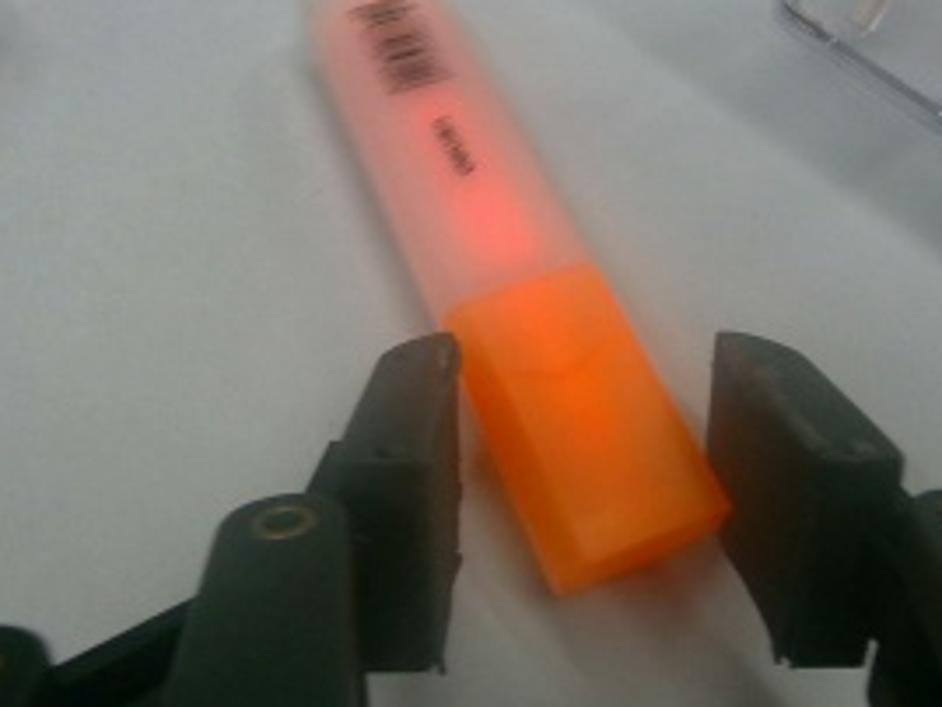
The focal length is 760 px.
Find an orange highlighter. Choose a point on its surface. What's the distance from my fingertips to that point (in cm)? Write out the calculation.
Where the fingertips would meet: pixel (591, 446), depth: about 11.2 cm
Orange highlighter: pixel (600, 463), depth: about 8.8 cm
Forward = object depth - fingertip depth = 8.8 - 11.2 = -2.4 cm
Right of the fingertips: about -0.1 cm
Down from the fingertips: about 0.1 cm
Straight-line distance = sqrt(forward^2 + right^2 + down^2) = sqrt((-2.4)^2 + (-0.1)^2 + 0.1^2) = 2.4 cm
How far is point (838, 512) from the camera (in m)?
0.07
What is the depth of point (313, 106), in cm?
14.0
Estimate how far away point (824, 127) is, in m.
0.14
